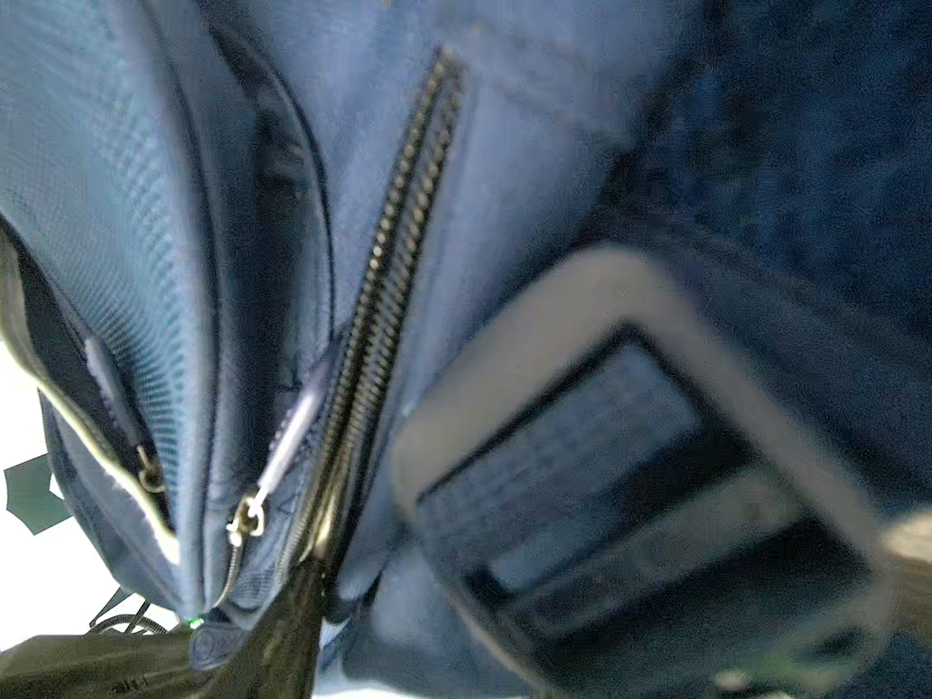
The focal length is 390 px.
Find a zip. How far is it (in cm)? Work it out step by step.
Position in the image: (370, 350)
Edges: (309, 556), (453, 61)
Apparent size = √((453 - 309)² + (556 - 61)²) = 516 px
True size ≈ 9.4 cm
Depth = focal length · true size / apparent size = 390 · 9.4 / 516 = 7.1 cm
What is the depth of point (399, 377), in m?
0.07
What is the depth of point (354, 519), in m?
0.09
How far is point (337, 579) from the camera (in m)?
0.09
